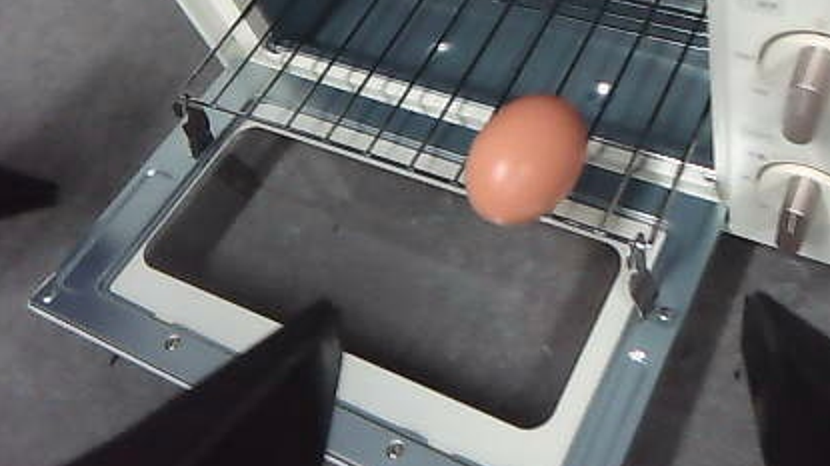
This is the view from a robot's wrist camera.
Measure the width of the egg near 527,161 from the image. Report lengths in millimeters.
59 mm
